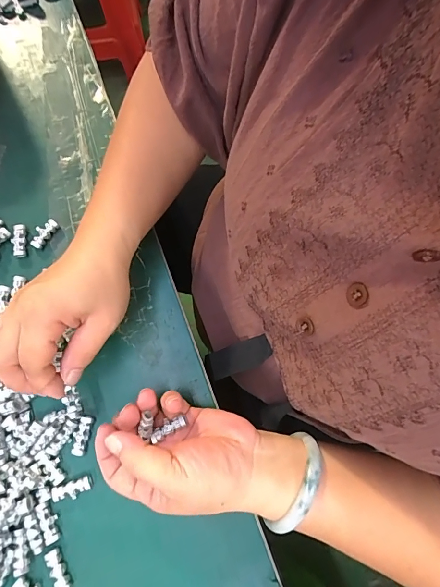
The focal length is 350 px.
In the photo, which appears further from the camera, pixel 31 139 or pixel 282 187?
pixel 31 139

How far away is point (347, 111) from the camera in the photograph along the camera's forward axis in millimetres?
181

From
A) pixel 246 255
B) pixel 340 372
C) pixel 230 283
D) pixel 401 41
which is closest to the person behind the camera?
pixel 401 41

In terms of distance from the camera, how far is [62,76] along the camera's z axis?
14.80 inches

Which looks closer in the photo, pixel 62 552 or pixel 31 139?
pixel 62 552

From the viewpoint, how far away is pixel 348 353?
7.88 inches

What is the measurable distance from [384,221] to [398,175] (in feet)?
0.078

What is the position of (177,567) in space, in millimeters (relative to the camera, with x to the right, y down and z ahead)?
(-33, 216, 277)

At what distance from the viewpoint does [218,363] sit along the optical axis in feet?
1.117

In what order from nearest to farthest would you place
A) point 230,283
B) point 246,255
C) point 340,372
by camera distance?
1. point 340,372
2. point 246,255
3. point 230,283

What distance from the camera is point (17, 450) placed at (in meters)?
0.277

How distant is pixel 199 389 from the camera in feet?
1.000

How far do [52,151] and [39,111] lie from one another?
0.050 metres

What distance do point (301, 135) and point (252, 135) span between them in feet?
0.143

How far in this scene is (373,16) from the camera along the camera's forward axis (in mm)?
163

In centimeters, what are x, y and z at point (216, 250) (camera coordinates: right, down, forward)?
(-0.4, -4.3, 35.2)

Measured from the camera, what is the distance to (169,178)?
300 millimetres

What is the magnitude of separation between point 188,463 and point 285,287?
128mm

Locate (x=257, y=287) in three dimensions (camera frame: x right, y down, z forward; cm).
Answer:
(2.7, -0.5, 25.2)

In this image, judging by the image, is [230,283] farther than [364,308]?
Yes

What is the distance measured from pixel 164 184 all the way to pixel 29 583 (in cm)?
32.7

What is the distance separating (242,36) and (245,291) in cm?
16.5

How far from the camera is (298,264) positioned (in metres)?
0.219
